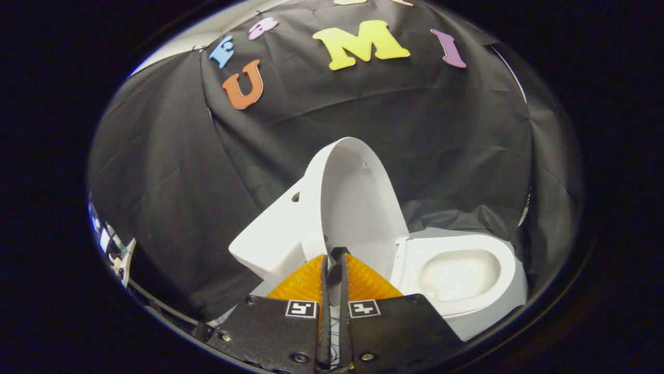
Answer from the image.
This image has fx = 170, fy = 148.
[request] In this image, which is closer: the point at x=235, y=288 or the tank @ x=275, y=234?
[reply] The tank @ x=275, y=234
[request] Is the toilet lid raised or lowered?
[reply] Raised
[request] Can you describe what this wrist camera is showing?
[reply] A white toilet sits in front of a wrinkled black fabric backdrop, with colourful letters fixed to the fabric above it. The gripper's orange and black fingers, each with a black and white square marker, reach in from the bottom of the view. The round fisheye lens leaves the corners of the picture dark.
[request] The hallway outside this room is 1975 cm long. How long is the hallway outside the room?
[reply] 1975 cm
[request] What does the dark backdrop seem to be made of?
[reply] It seems to be made of black fabric.
[request] Estimate the distance between the camera and the point at x=284, y=182. (Unit: m)
[reply] ~1.101 m
[request] So is the point at x=439, y=109 further from the camera than 1 m, would you say?
[reply] Nope
